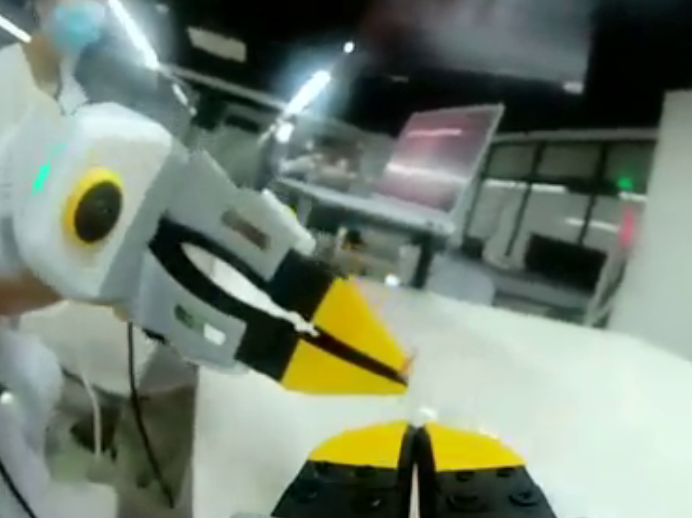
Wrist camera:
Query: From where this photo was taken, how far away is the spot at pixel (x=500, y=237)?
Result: That's 434.7 centimetres.
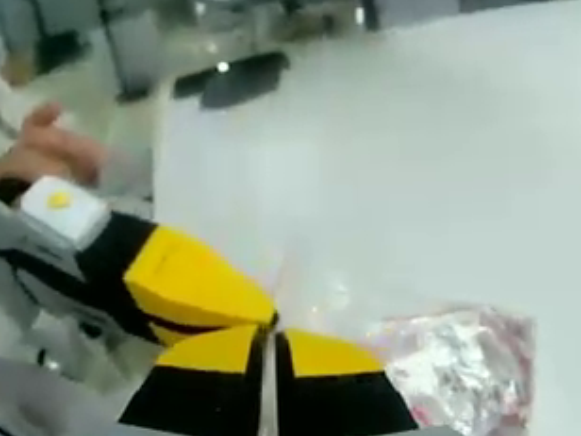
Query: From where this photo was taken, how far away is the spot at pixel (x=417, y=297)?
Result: That's 18.6 centimetres.
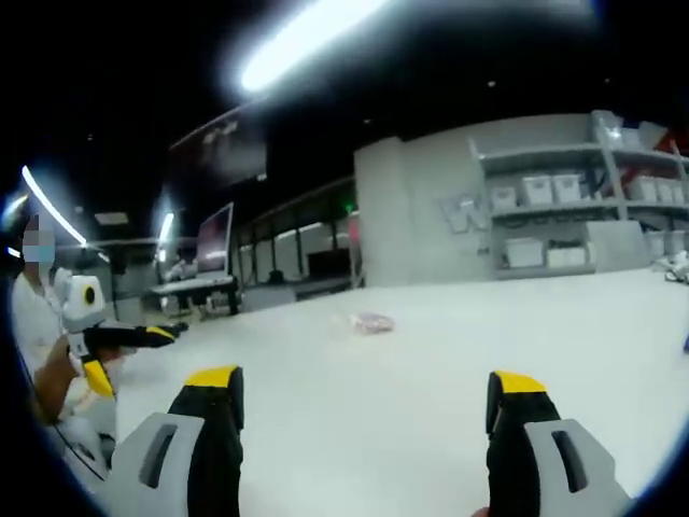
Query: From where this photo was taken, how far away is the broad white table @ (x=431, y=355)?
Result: That's 29.0 centimetres.
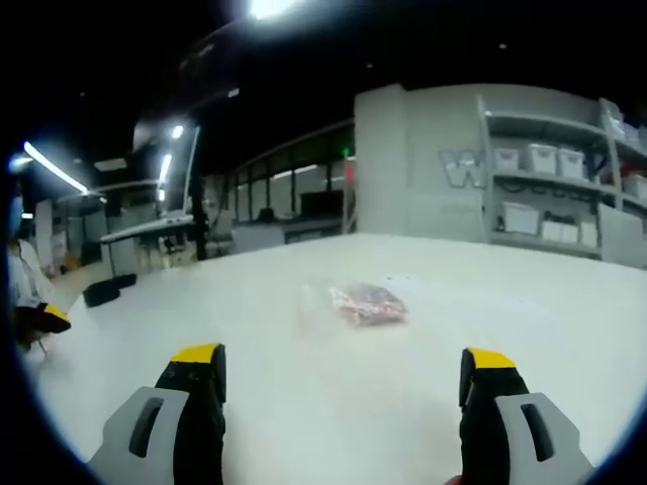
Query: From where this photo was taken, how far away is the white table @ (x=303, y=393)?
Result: That's 13.2 centimetres.
